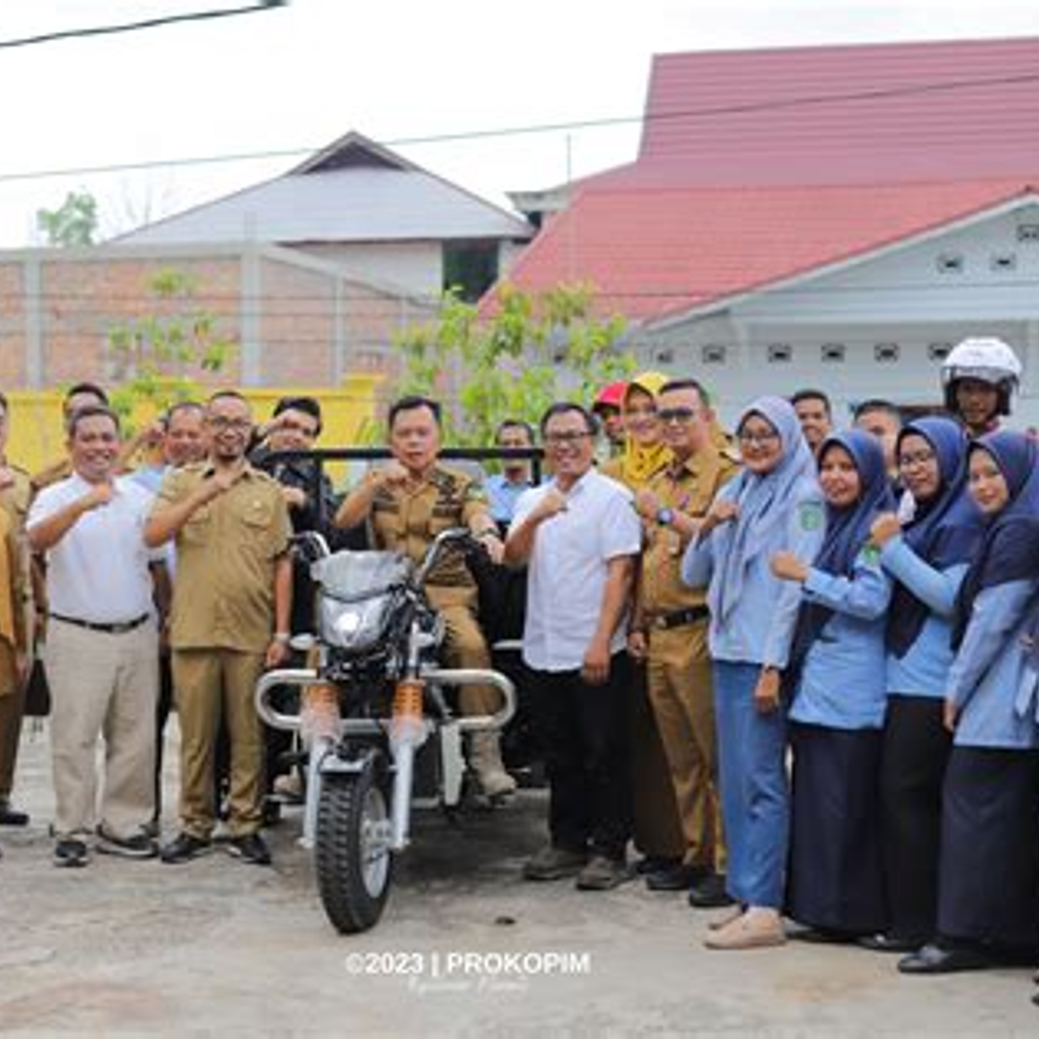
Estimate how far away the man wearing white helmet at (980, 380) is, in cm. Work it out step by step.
Edges: (978, 336), (978, 436)
True size ≈ 31.9 cm
Size in the image = 436 − 336 = 100 px
Focal length ≈ 1790 px
Distance = focal length × true size / size in the image = 1790 × 31.9 / 100 = 571.0 cm
